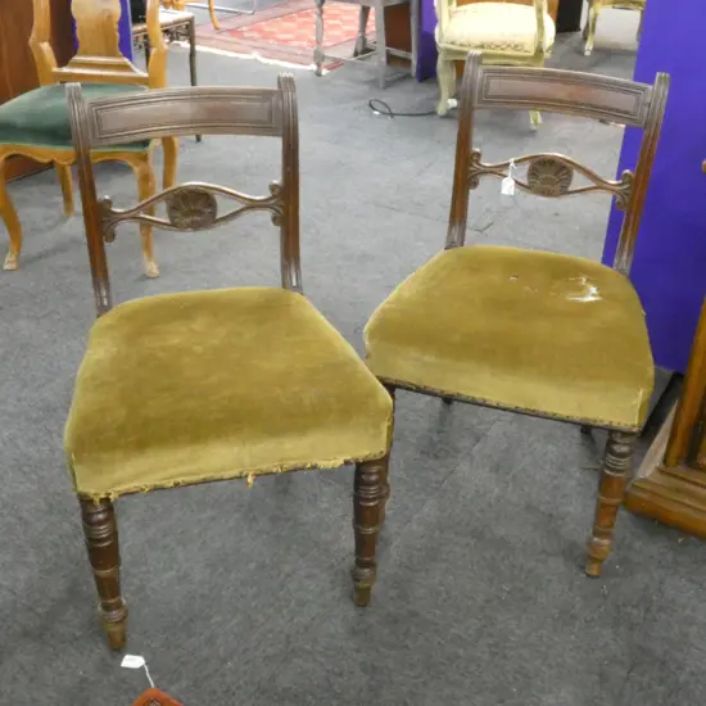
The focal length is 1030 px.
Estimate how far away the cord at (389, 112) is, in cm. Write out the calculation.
Edge pixels: (367, 102), (435, 114)
Actual span ≈ 30.7 cm
Apparent span = √((435 − 367)² + (114 − 102)²) = 69 px
Distance = focal length × actual span ÷ apparent span = 1030 × 30.7 ÷ 69 = 458.3 cm
